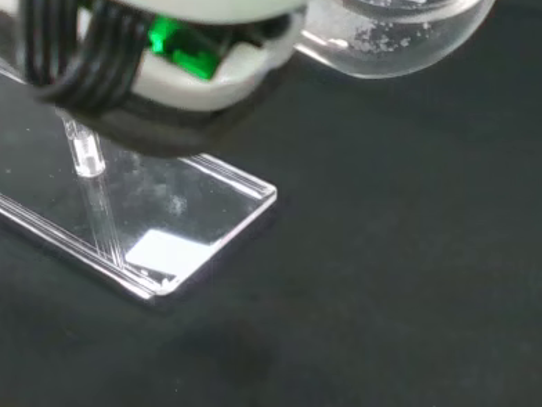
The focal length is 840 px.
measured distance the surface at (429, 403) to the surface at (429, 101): 22.4 cm
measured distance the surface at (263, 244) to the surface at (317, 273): 3.5 cm
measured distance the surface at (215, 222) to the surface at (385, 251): 9.1 cm
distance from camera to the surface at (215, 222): 44.7 cm
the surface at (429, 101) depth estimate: 52.3 cm
